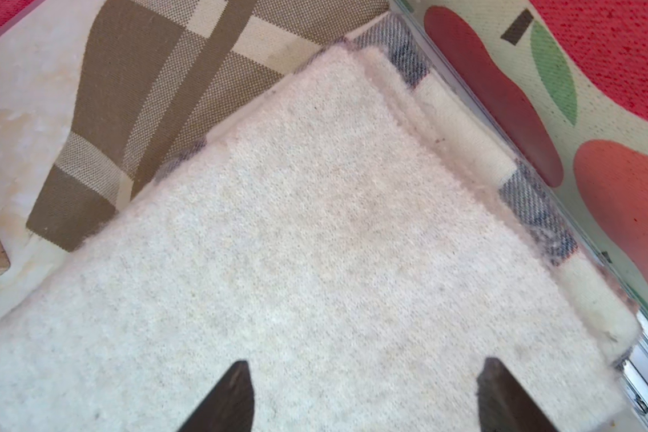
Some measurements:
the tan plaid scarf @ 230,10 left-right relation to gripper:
left
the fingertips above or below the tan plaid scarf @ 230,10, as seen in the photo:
below
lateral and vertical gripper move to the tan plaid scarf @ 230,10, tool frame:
left by 10 centimetres, up by 6 centimetres
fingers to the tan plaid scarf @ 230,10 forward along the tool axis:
26 centimetres
